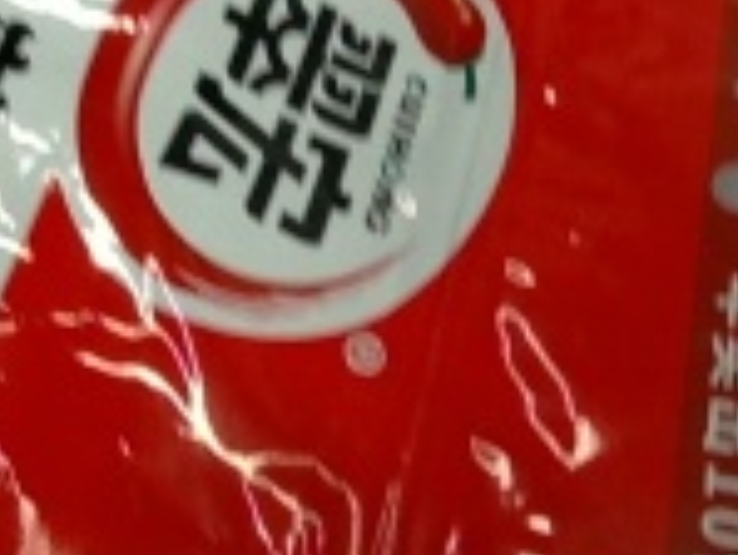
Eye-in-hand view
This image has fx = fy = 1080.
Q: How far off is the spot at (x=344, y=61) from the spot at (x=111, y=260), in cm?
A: Around 4.9 cm.
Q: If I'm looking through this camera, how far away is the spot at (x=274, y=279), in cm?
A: Around 14.4 cm.
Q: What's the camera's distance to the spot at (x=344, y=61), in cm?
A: Around 16.5 cm.
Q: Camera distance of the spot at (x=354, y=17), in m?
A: Around 0.169 m.
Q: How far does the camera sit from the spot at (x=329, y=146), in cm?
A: Around 15.7 cm.
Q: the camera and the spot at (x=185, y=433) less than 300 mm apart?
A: Yes.
